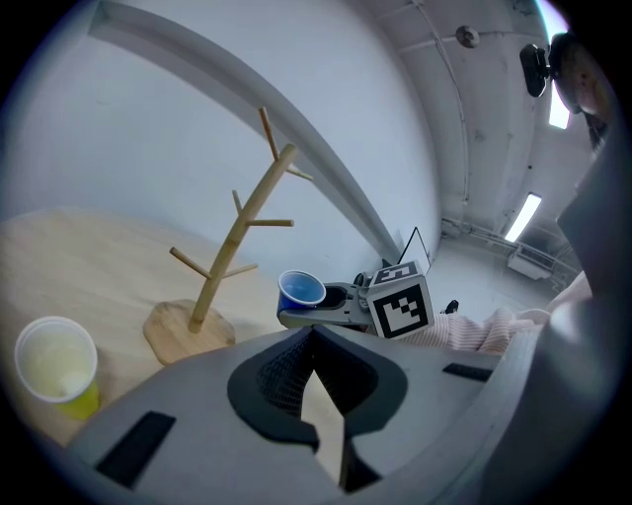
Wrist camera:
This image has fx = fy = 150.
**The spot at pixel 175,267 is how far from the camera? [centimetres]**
It's roughly 30.8 cm from the lens.

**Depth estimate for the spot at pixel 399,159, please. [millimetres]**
It's about 1074 mm away.

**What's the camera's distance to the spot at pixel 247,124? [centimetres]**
55.8 cm or so.

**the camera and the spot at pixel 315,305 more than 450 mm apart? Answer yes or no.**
No

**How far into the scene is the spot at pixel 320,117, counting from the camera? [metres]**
Estimated at 0.596 m.

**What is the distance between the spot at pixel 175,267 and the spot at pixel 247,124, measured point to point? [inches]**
Approximately 27.2 in.

